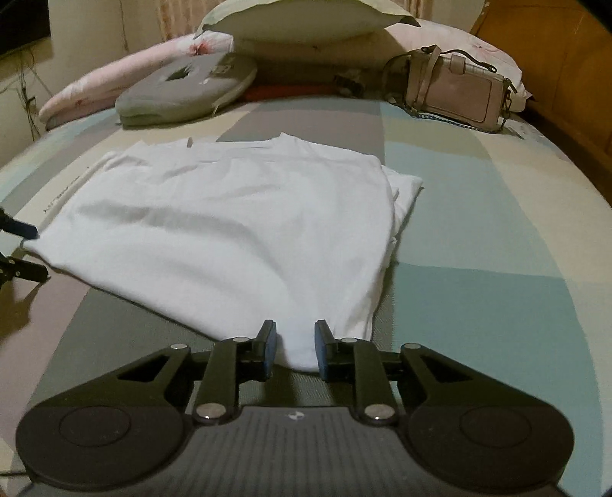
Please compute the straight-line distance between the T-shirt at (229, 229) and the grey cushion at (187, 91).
about 41.7 centimetres
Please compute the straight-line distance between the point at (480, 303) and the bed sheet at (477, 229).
about 9.1 centimetres
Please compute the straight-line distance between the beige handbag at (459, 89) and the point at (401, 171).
about 33.3 centimetres
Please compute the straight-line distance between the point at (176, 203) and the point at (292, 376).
about 19.6 centimetres
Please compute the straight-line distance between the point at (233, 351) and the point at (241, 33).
about 65.0 centimetres
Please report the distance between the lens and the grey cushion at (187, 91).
about 45.8 centimetres
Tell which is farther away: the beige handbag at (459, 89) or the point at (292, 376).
the beige handbag at (459, 89)
